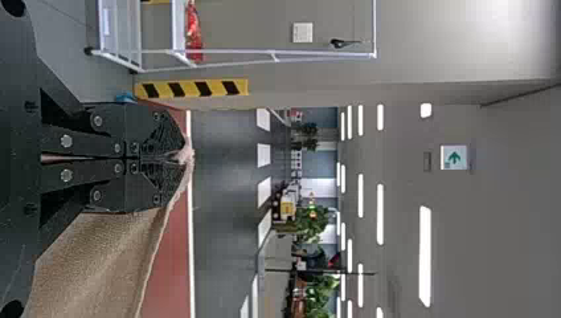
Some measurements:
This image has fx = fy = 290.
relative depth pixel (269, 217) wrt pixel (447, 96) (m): 5.87
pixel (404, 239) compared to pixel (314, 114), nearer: pixel (404, 239)
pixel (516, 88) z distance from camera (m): 1.82
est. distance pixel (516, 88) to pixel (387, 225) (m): 4.22
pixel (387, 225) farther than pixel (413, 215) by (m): 1.47
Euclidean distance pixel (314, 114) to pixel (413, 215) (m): 10.53
